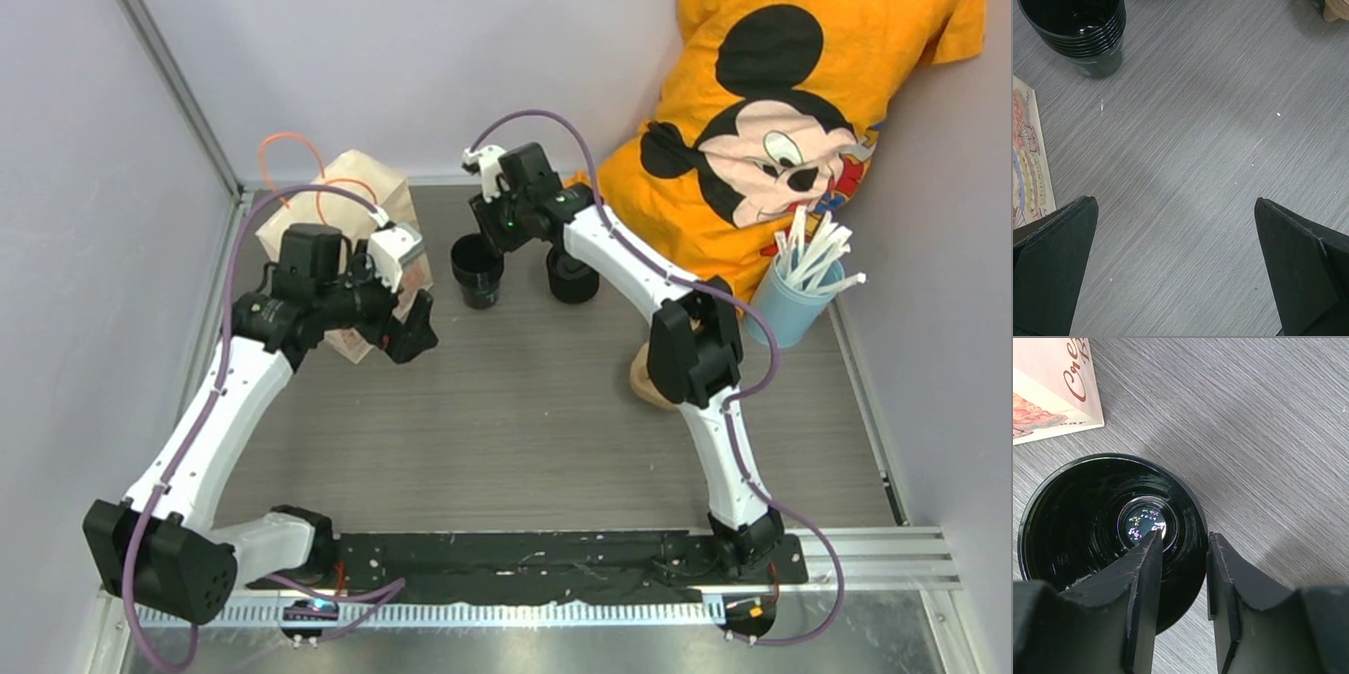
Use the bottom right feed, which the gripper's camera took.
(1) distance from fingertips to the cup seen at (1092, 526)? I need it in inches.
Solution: Approx. 2.8 in.
